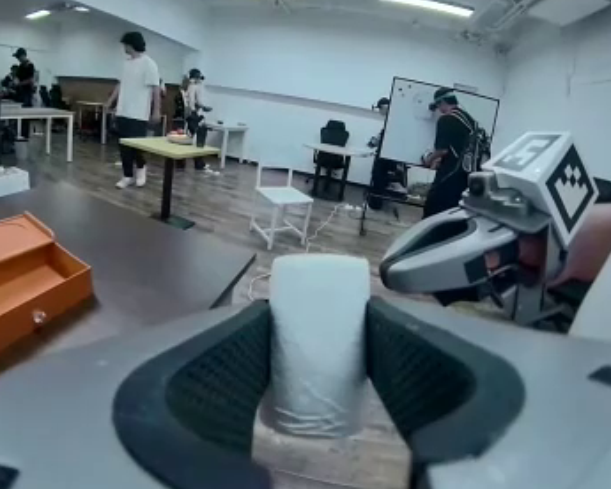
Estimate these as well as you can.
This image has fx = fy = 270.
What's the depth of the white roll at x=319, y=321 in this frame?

Around 0.10 m.

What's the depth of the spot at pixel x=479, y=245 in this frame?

Around 0.17 m.

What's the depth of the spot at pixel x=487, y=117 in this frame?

Around 2.30 m.

